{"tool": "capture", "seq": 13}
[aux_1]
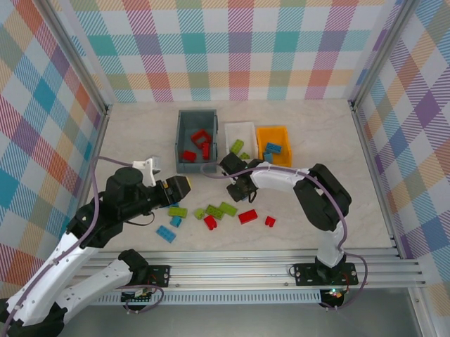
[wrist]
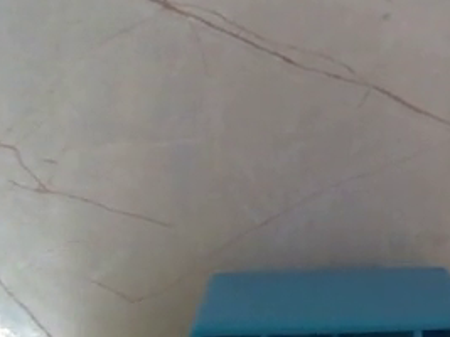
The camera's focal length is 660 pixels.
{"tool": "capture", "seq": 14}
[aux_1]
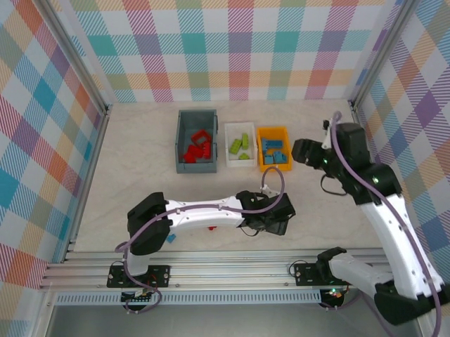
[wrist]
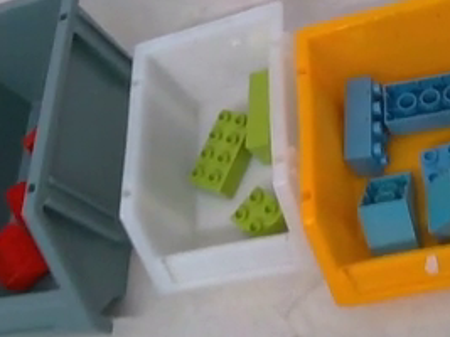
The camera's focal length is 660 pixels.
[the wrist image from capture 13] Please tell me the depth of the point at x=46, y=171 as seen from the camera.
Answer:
3.6in or so.
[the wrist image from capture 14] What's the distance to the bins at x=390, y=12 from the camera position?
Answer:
16.3in, roughly.
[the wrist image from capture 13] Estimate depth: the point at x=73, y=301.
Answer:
It's about 3.7in away.
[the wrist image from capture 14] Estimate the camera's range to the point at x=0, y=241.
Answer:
The depth is 22.2in.
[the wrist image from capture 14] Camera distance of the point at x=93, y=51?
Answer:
Close to 20.6in.
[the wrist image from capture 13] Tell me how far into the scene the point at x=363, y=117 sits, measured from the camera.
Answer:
It's about 3.4in away.
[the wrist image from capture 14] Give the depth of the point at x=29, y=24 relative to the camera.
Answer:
Somewhere near 21.7in.
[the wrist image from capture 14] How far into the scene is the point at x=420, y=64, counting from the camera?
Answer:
17.6in or so.
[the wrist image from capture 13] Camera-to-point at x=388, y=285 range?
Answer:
Maybe 3.2in.
